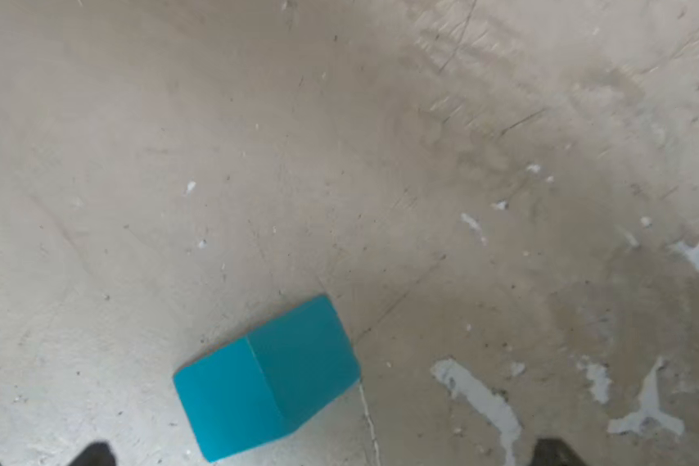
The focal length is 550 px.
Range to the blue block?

16.2 centimetres

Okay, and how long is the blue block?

5.7 centimetres

